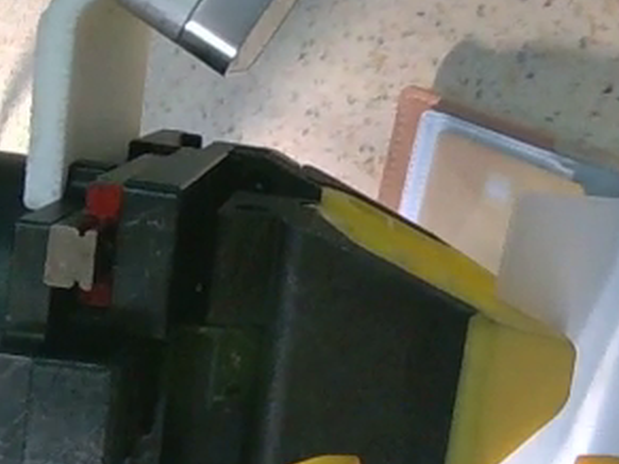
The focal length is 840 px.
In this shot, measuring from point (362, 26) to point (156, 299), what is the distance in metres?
0.17

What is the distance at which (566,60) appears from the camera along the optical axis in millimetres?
220

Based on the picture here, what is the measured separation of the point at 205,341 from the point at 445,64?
14.2cm

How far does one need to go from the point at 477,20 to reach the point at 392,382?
0.14 metres

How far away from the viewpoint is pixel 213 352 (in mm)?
146

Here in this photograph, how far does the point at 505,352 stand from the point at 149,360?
0.195 ft

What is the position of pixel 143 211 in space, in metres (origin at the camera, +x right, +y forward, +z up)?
(-0.024, 0.132, 0.003)

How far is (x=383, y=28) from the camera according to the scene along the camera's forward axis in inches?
10.80

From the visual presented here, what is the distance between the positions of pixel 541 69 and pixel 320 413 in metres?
0.13

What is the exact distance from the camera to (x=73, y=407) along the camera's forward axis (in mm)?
127

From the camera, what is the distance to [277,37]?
0.32m

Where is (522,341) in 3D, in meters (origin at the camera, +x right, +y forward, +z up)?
(0.038, 0.148, -0.020)

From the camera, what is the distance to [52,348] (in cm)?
12.9

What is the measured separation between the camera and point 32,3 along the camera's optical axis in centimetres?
47.8

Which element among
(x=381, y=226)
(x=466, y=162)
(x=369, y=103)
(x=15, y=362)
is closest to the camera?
(x=15, y=362)

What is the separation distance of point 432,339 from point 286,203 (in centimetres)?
3.7

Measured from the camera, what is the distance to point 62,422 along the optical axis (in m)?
0.13

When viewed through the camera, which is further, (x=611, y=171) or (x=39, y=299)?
(x=611, y=171)

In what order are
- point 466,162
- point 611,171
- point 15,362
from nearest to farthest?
point 15,362 < point 611,171 < point 466,162

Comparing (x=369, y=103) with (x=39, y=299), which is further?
(x=369, y=103)

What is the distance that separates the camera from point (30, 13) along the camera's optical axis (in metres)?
0.48

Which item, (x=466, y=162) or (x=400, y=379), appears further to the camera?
(x=466, y=162)

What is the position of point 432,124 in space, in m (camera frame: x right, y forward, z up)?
(0.037, 0.249, 0.032)
